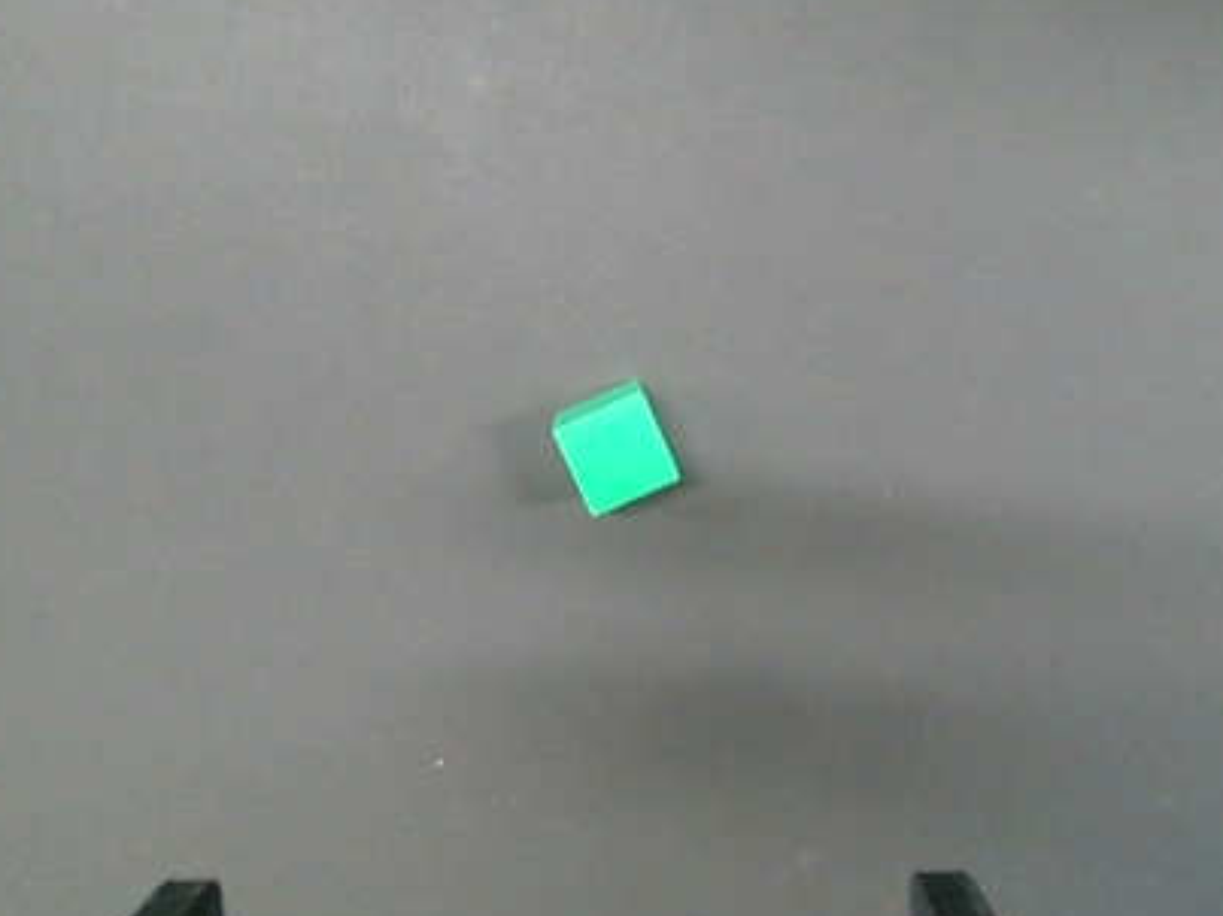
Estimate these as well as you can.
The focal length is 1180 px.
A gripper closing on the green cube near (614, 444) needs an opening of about 3.6 centimetres.
